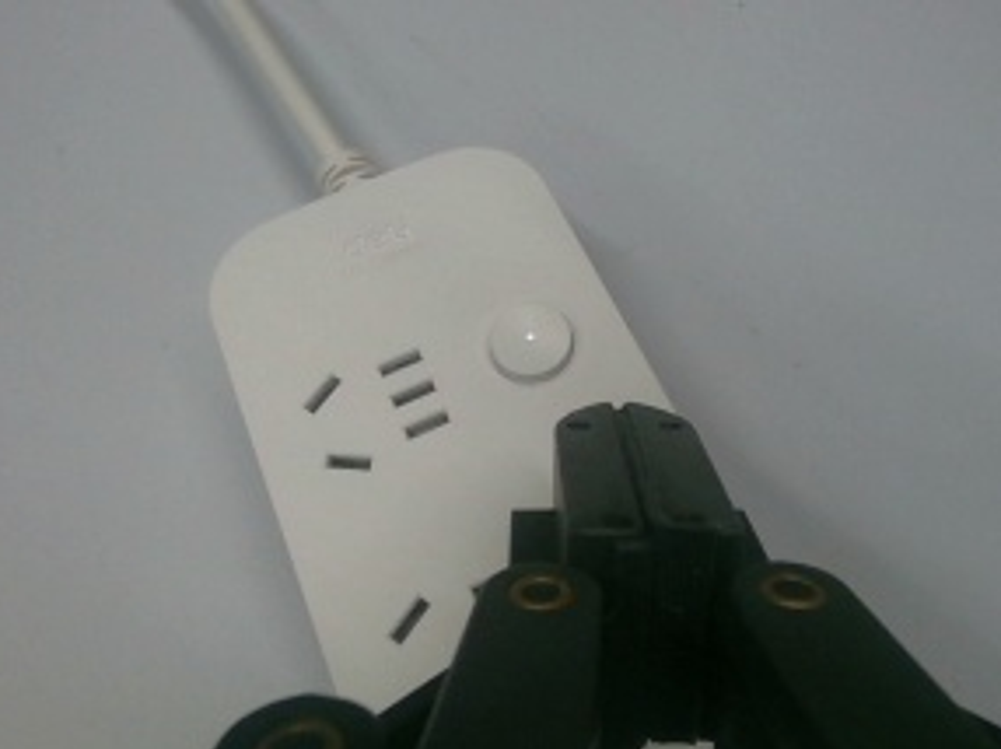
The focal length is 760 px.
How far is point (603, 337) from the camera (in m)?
0.131
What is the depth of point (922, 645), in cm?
14.1
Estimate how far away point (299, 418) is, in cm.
12.8
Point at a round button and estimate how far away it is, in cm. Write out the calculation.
Position in the image: (533, 337)
Opposite edges: (491, 343), (572, 343)
Span in pixels = 572 - 491 = 81 px
Physical span ~ 1.4 cm
Depth = focal length * physical span / span in pixels = 760 * 1.4 / 81 = 13.1 cm
